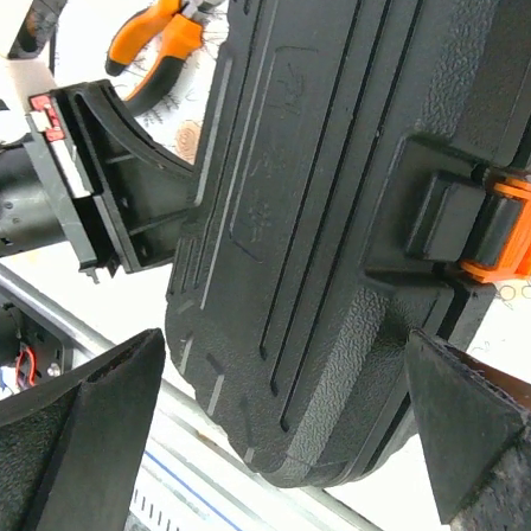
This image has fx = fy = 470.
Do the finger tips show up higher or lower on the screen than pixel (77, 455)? higher
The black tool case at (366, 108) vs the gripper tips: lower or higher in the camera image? higher
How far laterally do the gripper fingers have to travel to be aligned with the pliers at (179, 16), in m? 0.066 metres left
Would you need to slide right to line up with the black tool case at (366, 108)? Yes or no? yes
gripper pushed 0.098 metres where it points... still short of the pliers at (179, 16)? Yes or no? yes
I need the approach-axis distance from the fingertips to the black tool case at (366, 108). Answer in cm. 4.9 centimetres
